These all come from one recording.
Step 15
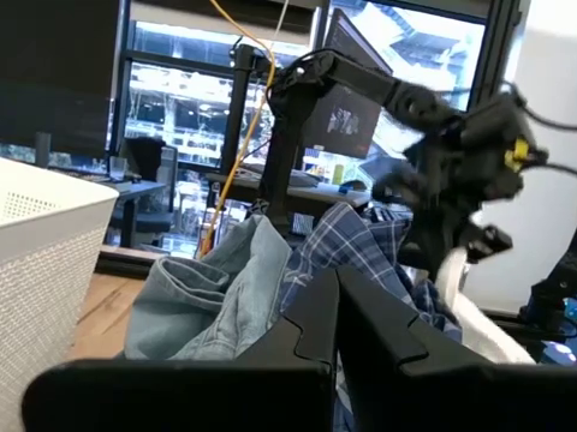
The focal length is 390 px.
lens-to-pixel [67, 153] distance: 285cm
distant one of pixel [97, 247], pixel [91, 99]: pixel [91, 99]
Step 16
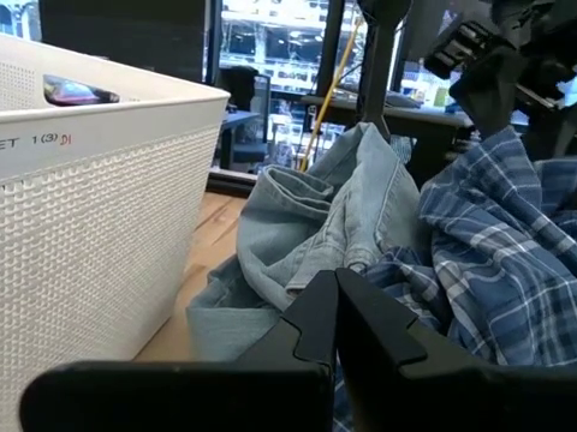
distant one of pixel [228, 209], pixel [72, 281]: pixel [228, 209]
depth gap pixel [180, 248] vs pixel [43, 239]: 17cm
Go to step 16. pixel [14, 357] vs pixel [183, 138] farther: pixel [183, 138]
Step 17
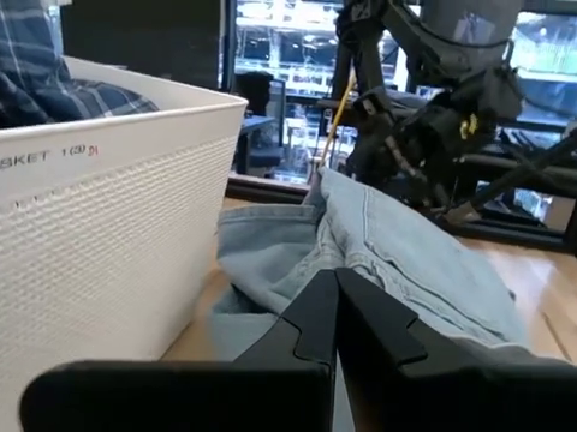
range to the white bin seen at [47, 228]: 15cm
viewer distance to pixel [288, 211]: 41cm
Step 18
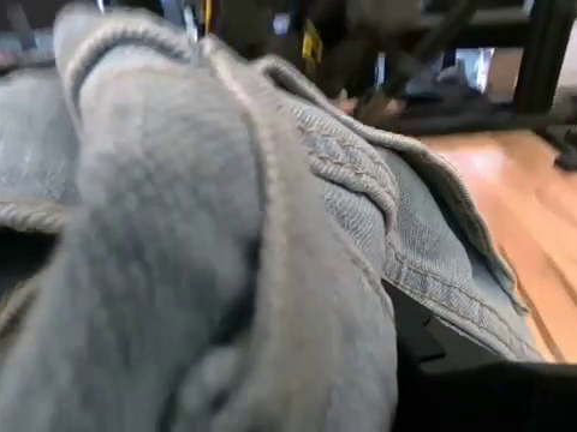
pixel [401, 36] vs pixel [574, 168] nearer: pixel [401, 36]
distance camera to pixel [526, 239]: 33cm
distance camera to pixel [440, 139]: 53cm
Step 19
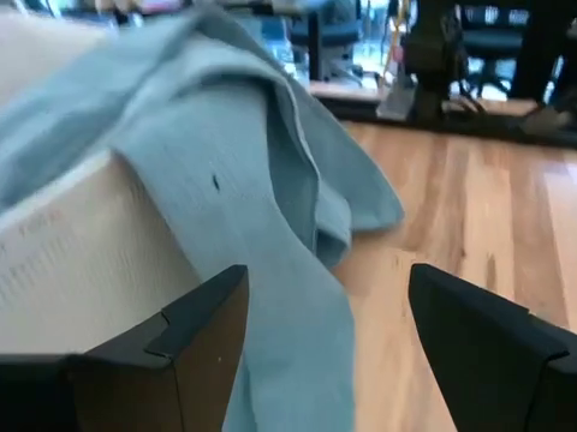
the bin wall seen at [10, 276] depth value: 16cm
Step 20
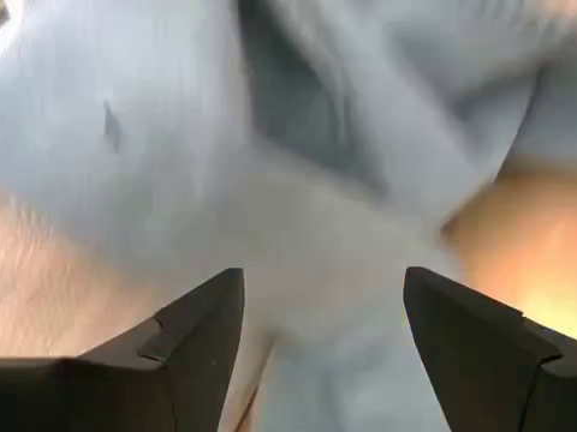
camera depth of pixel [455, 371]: 8cm
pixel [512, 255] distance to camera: 24cm
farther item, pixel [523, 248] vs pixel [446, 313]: pixel [523, 248]
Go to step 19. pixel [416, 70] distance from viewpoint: 59cm
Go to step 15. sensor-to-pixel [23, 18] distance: 273cm
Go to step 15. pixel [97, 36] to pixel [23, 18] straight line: 50cm
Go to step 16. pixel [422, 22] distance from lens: 103cm
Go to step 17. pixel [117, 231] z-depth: 20cm
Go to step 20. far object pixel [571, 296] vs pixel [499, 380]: pixel [571, 296]
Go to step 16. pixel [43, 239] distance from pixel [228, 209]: 52cm
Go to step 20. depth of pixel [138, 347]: 6cm
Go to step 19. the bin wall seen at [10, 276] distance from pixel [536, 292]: 45cm
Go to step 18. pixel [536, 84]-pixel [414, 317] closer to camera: pixel [414, 317]
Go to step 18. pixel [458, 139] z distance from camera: 53cm
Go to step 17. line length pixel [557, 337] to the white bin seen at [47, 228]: 49cm
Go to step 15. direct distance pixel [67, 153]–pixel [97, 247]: 297cm
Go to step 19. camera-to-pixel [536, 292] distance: 40cm
